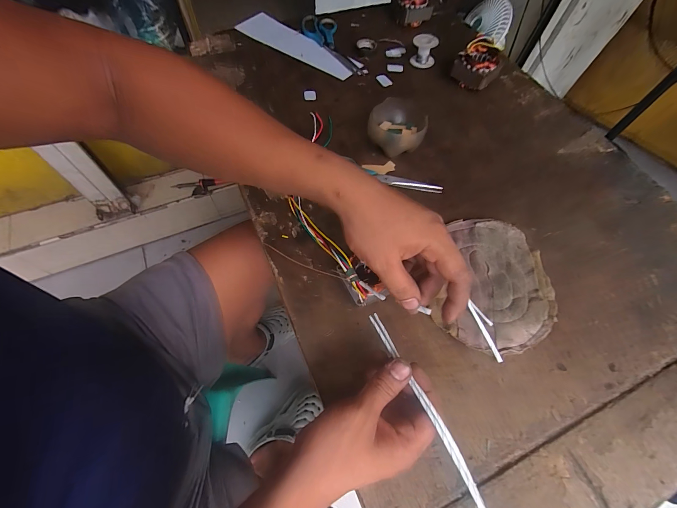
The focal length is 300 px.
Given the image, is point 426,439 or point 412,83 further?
point 412,83

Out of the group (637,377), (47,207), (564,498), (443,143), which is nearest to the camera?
(564,498)

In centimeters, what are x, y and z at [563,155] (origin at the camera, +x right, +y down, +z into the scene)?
(39.8, -17.5, 52.5)

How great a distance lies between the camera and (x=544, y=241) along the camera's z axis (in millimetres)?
438

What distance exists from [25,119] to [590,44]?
191.9cm

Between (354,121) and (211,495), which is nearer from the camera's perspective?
(211,495)

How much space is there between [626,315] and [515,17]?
1.392 metres

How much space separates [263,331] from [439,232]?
2.429 feet

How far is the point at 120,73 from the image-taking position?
0.774ft

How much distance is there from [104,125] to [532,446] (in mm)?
521

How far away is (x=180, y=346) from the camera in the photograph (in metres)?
0.453

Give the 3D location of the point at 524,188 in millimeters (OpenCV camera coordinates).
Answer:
(303, -106, 482)

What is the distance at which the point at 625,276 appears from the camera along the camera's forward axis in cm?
42.2

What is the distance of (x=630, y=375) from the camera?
0.353 meters

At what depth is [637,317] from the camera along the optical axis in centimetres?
39.0

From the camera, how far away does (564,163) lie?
0.516m

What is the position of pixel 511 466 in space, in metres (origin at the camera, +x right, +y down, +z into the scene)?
(0.179, 0.219, 0.305)

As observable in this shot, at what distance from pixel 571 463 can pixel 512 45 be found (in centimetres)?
155.8

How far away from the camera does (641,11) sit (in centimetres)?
121.6

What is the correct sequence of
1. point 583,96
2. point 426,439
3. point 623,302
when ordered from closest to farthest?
point 426,439 → point 623,302 → point 583,96

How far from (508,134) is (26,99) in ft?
2.090

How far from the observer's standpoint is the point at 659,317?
0.390 meters
